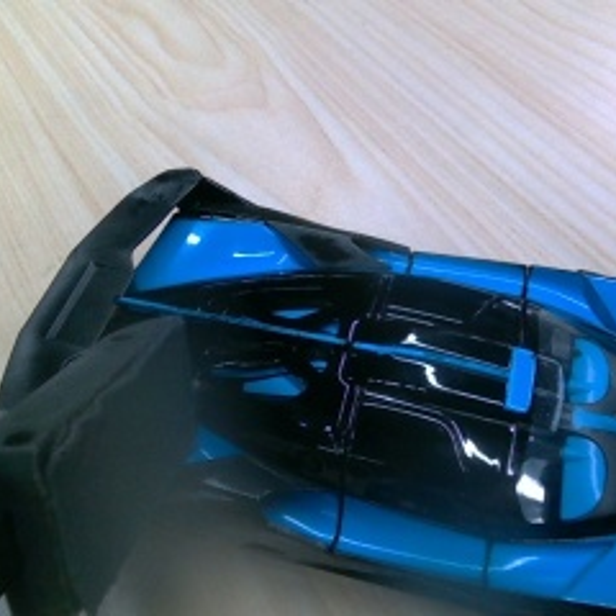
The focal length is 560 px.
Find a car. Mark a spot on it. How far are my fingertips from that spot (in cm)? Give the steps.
Where the fingertips would meet: pixel (435, 350), depth ≈ 11.2 cm
Car: pixel (450, 393), depth ≈ 8.9 cm
Forward = object depth - fingertip depth = 8.9 - 11.2 = -2.3 cm
Right of the fingertips ≈ 0.1 cm
Down from the fingertips ≈ 0.5 cm
Straight-line distance = sqrt(forward^2 + right^2 + down^2) = sqrt((-2.3)^2 + 0.1^2 + 0.5^2) = 2.4 cm
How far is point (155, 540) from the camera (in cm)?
11.1
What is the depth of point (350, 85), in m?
0.188
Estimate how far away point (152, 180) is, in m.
0.119
